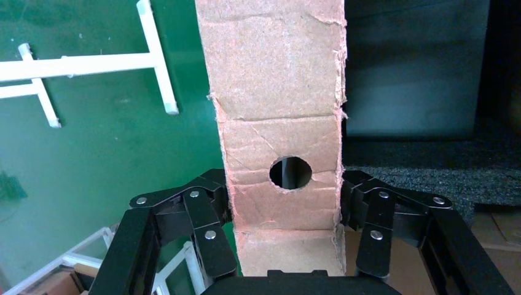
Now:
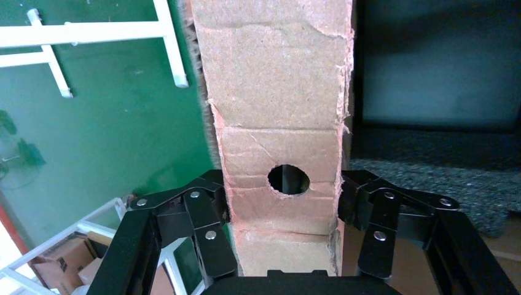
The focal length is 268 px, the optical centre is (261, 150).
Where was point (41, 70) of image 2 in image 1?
[29, 101]
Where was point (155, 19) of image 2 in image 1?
[146, 50]
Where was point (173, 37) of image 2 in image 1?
[164, 67]
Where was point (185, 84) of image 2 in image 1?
[175, 111]
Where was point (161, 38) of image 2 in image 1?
[152, 68]
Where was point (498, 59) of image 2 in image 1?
[453, 79]
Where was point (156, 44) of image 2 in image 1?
[147, 74]
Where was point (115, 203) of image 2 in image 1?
[103, 233]
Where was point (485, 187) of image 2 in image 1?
[453, 184]
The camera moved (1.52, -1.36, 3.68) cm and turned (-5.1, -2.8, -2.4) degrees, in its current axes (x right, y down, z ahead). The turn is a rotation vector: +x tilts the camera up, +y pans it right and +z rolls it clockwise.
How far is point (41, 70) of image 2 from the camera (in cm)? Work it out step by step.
In image 1: (29, 101)
Lens distortion: small
With the camera's turn undone = (29, 101) rotated by (5.1, 2.8, 2.4) degrees = (49, 69)
Parallax in x = 49 − 41 = 8 px, too small to triangulate
Depth ≈ 160.1 cm
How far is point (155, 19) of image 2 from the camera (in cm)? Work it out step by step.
In image 1: (146, 50)
Lens distortion: small
With the camera's turn undone = (146, 50) rotated by (5.1, 2.8, 2.4) degrees = (162, 19)
Parallax in x = 162 − 155 = 7 px, too small to triangulate
Depth ≈ 106.0 cm
